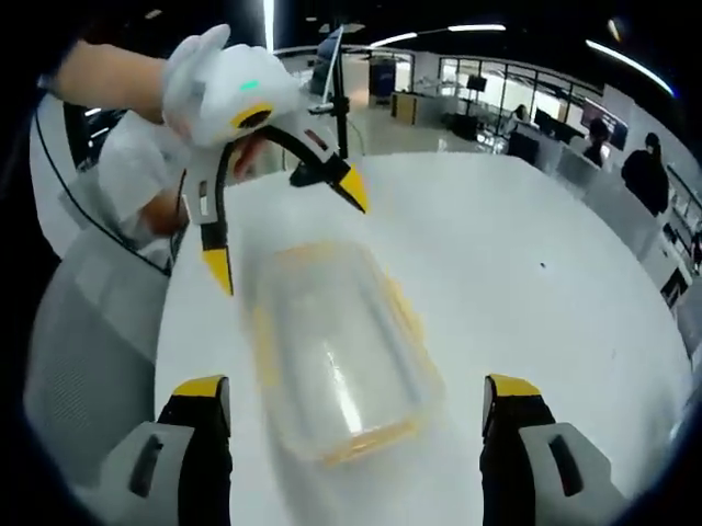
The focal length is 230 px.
Please identify which of the container at (339,351) and point (432,435) is nearest the camera. Reply in plain English. -> Between the container at (339,351) and point (432,435), the lens is nearest to point (432,435).
How much more remote from the camera is point (256,185) than point (285,100)? No need to be exact. Reply in plain English. -> Measured from the camera, point (256,185) sits behind point (285,100) by 0.40 meters.
Under 0.4 meters from the camera, point (327,445)? True or false? -> true
How far off is point (405,78) from whoever took this picture? No need to be exact. Reply in plain English. -> The camera's distance to point (405,78) comes out to 3.80 meters.
